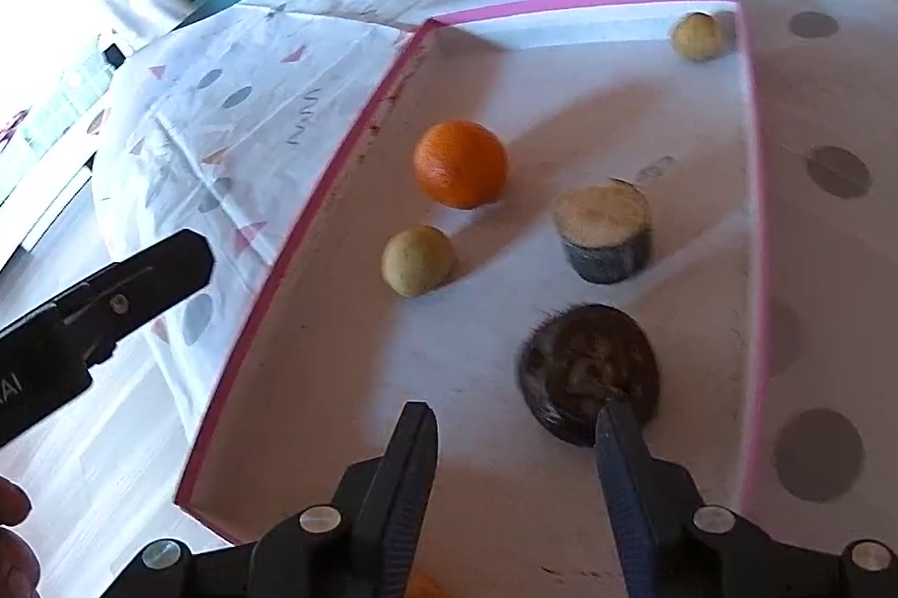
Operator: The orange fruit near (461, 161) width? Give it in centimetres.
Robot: 3.9 centimetres
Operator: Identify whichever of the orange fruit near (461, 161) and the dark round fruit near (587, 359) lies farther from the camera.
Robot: the orange fruit
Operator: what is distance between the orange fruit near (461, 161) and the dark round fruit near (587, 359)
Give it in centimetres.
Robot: 9.9 centimetres
